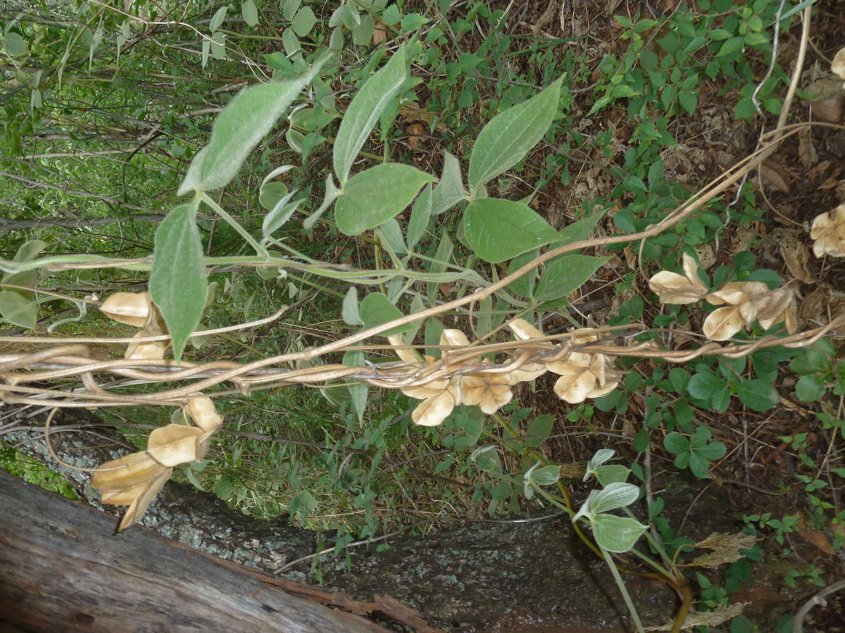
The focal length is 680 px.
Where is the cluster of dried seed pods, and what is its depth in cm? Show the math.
Location: (729, 297)
Endpoints: (648, 282), (795, 319)
Span in the image = √((795 - 648)² + (319 - 282)²) = 152 px
True span ≈ 8.7 cm
Distance = focal length · true span / span in the image = 680 · 8.7 / 152 = 38.9 cm
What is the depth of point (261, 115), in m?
0.24
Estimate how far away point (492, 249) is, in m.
0.32
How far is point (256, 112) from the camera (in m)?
0.24
